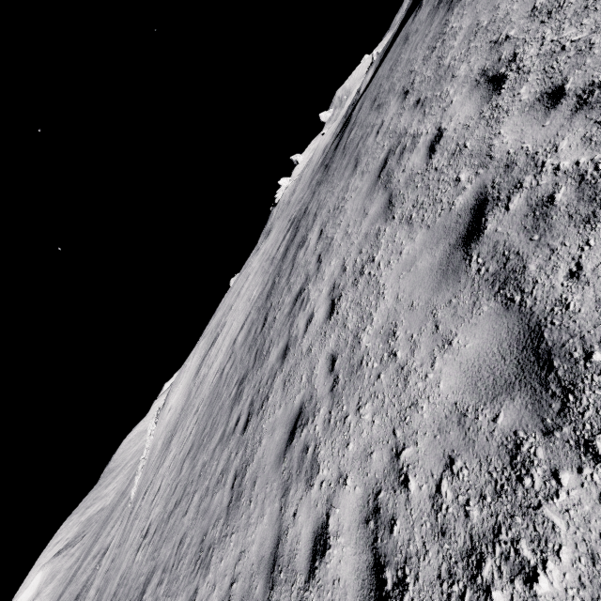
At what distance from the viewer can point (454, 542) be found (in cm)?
211

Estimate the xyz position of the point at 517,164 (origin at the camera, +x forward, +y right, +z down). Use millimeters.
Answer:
(3051, 2207, -1378)

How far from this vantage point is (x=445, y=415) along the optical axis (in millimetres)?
2600

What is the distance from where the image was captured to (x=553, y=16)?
11.5 ft

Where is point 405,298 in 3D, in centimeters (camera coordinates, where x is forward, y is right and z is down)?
(387, 135, -3)

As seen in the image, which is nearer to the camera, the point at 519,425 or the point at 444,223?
the point at 519,425

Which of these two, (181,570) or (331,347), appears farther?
(181,570)

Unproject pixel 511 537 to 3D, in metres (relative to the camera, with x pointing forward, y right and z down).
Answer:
(1.83, 1.28, 1.44)

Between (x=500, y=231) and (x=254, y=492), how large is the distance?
18.7 feet

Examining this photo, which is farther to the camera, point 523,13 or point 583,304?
point 523,13

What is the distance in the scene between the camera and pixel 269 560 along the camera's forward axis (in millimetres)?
4098

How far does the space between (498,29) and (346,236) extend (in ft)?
13.3

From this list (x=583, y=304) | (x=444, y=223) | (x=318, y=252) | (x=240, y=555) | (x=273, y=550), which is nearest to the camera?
(x=583, y=304)

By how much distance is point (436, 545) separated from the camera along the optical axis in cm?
221

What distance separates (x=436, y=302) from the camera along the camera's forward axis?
10.8 ft

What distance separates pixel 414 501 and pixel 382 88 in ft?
40.9

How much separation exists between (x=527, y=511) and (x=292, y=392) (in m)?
4.41

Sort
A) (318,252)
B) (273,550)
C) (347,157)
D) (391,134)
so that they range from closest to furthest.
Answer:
(273,550), (391,134), (318,252), (347,157)

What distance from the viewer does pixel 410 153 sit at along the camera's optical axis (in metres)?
5.63

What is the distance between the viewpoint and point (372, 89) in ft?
42.1

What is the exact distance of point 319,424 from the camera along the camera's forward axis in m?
4.44

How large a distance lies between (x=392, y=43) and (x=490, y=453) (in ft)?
61.3

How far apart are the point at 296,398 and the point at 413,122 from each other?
6.03 meters
